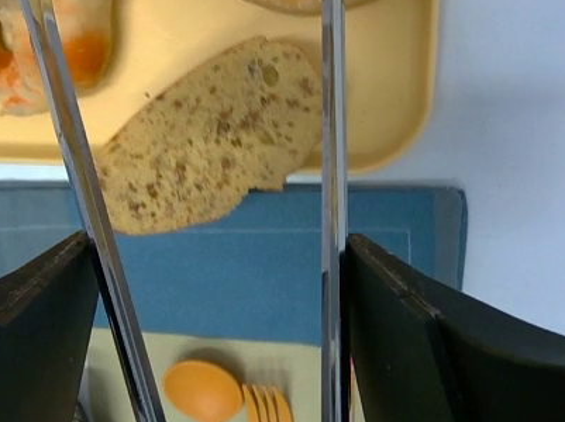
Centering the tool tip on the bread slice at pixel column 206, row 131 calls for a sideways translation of 0.5 cm to the left.
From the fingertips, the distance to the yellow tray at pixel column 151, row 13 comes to 14.2 cm.
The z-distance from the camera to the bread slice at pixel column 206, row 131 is 22.3 cm.
